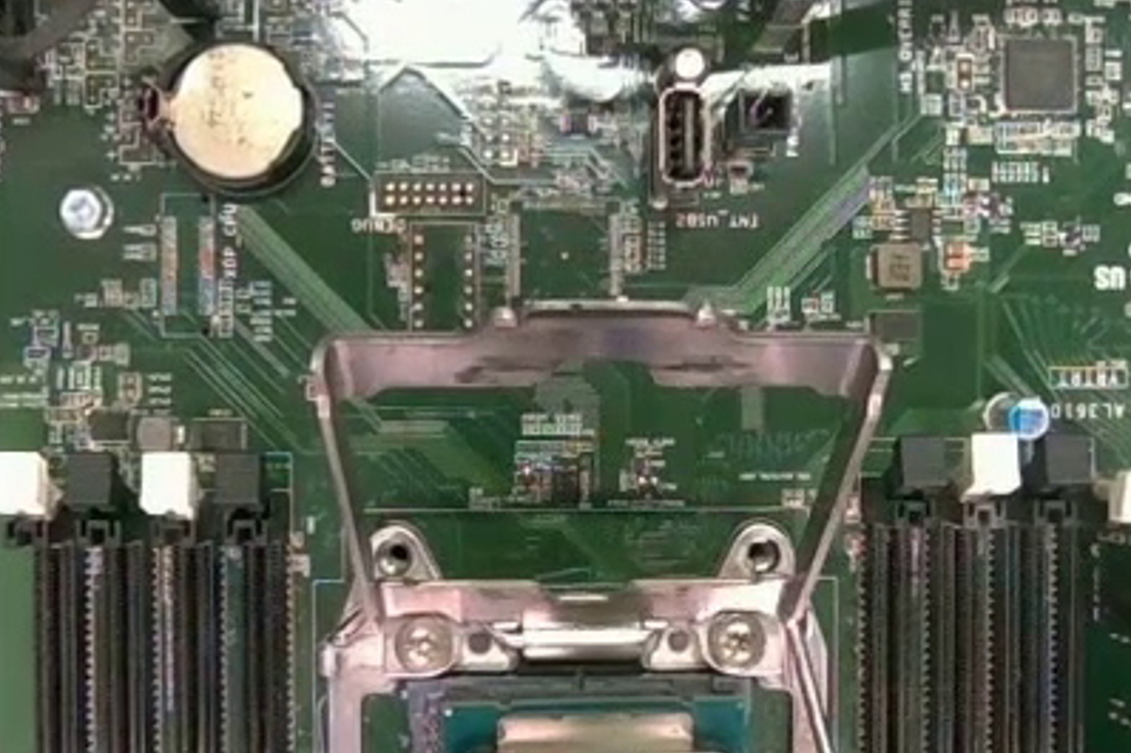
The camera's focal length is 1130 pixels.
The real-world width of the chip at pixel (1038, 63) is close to 0.011 m.
